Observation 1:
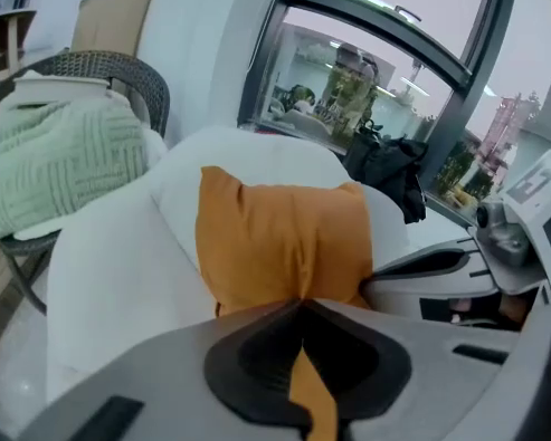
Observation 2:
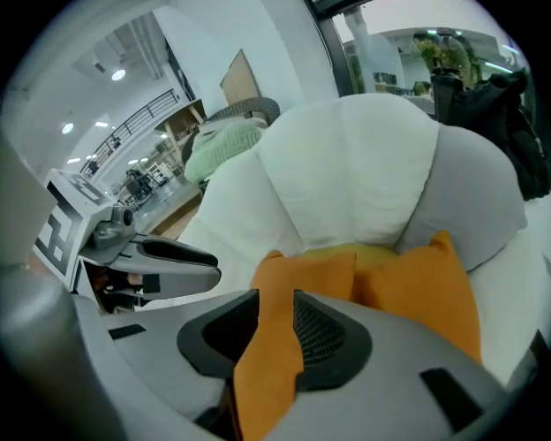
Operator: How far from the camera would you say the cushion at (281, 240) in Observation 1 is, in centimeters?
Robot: 11.7
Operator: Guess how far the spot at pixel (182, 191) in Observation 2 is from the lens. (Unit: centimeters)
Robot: 137.3
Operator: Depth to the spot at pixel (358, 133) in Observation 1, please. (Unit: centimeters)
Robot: 46.1
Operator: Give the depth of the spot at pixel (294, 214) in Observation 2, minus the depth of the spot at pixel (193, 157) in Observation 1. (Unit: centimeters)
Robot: 9.4
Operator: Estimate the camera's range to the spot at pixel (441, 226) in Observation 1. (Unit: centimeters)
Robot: 69.0
